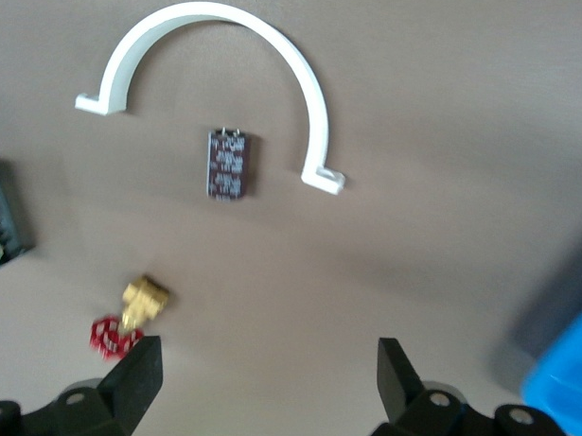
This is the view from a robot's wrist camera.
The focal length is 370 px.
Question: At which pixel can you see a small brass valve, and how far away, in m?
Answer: (143, 300), 0.325 m

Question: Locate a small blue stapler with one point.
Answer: I don't see any small blue stapler in this image.

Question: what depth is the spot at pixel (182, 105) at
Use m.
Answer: 0.274 m

